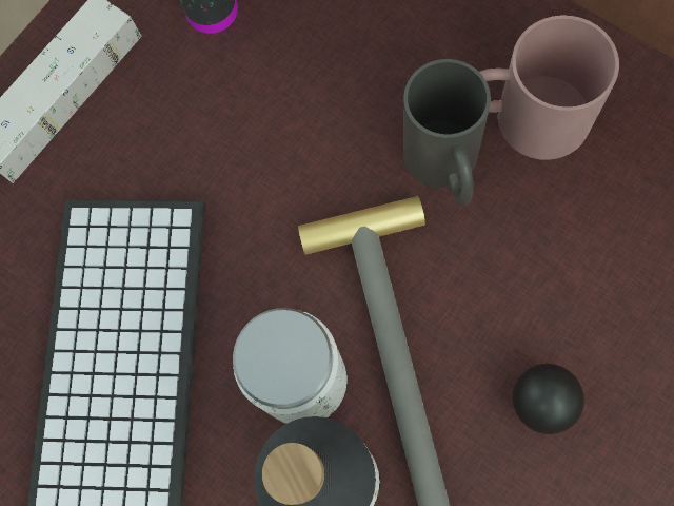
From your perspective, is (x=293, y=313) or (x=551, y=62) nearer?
(x=293, y=313)

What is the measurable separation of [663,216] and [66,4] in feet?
2.005

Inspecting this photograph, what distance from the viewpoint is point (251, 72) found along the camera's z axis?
82.4 cm

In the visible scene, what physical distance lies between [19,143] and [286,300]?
285 millimetres

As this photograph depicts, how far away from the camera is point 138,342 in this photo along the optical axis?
74.4 centimetres

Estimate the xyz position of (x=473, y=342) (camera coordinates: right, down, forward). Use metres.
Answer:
(0.118, 0.077, 0.738)

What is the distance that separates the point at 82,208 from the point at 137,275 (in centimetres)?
8.5

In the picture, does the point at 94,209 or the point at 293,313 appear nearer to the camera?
the point at 293,313

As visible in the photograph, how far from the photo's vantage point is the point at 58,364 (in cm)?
74.1

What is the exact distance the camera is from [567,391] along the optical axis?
66.8cm

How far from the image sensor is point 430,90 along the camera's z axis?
72.9 cm

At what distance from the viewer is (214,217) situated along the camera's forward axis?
78.6cm

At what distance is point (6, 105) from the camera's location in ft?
2.589

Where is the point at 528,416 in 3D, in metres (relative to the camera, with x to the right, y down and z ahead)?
(0.152, 0.130, 0.677)

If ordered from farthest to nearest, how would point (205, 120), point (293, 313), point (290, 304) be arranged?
point (205, 120)
point (290, 304)
point (293, 313)

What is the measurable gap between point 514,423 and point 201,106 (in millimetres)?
410

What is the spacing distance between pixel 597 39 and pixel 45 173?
1.683 feet

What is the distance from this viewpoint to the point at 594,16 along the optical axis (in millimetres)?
814

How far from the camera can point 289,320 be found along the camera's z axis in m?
0.615

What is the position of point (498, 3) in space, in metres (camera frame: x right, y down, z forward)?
(0.156, -0.241, 0.825)

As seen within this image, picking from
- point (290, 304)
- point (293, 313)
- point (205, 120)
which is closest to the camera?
point (293, 313)

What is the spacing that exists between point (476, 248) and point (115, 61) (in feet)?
1.285

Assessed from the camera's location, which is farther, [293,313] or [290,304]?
[290,304]
